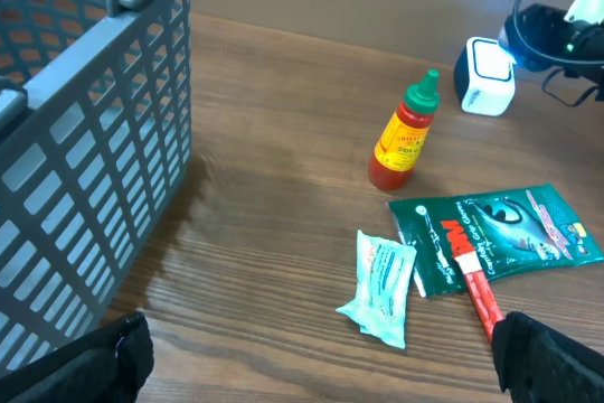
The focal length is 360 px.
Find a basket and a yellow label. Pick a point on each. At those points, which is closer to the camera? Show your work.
Basket: at (78, 63), depth ≈ 18.7 cm
Yellow label: at (399, 144), depth ≈ 46.2 cm
Comparison: 18.7 < 46.2
Closer to the camera: basket
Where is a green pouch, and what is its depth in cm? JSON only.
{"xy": [529, 236], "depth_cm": 50.6}
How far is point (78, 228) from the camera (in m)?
0.26
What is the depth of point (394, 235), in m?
0.49
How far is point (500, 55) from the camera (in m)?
0.66
